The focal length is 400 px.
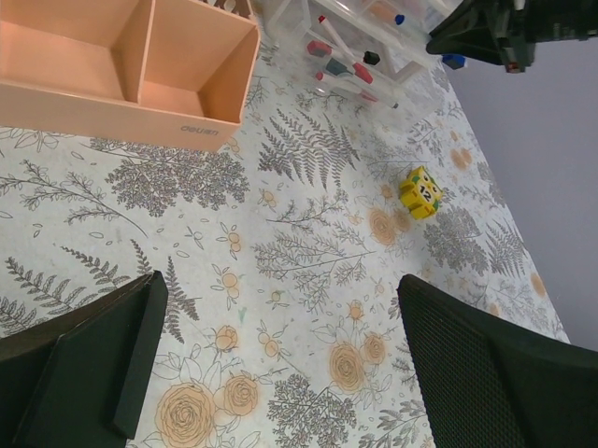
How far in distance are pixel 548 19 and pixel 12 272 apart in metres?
0.402

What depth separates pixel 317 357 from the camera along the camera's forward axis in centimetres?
32.8

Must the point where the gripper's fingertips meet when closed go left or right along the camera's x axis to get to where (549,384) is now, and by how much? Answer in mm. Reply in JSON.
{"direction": "right", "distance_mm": 47}

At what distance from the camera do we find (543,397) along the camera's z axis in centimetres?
6.6

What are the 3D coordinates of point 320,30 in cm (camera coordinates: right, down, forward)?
(2.7, -23.9, 49.7)

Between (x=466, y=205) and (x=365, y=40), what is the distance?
28.3 centimetres

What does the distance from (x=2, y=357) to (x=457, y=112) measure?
0.789 m

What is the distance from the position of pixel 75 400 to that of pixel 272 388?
0.226 metres

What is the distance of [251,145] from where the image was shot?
1.247 ft

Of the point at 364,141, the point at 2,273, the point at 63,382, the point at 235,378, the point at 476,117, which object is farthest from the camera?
the point at 476,117

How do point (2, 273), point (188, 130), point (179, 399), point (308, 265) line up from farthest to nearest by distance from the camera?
point (308, 265), point (188, 130), point (179, 399), point (2, 273)

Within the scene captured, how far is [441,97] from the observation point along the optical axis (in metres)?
0.723

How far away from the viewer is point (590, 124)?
0.680 meters

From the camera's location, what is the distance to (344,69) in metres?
0.500

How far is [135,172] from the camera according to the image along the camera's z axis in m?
0.293

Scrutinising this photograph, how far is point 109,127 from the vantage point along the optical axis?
10.96 inches

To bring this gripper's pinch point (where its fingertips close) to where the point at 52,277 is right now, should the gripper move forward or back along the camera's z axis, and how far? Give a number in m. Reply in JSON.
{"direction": "forward", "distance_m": 0.083}

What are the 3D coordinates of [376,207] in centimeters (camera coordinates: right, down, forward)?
(8.8, -1.9, 46.4)

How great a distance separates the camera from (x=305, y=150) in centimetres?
42.7

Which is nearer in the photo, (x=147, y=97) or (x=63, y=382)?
(x=63, y=382)

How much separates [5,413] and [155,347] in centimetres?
7.4

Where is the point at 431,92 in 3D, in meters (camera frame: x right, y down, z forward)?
(0.228, -0.227, 0.702)

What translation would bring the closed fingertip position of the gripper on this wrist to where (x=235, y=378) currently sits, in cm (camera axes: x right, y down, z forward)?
(-3.7, 8.8, 12.8)

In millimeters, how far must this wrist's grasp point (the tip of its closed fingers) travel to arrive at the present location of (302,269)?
209

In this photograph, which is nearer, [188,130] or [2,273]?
[2,273]

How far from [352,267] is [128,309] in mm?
305

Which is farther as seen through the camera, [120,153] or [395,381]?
[395,381]
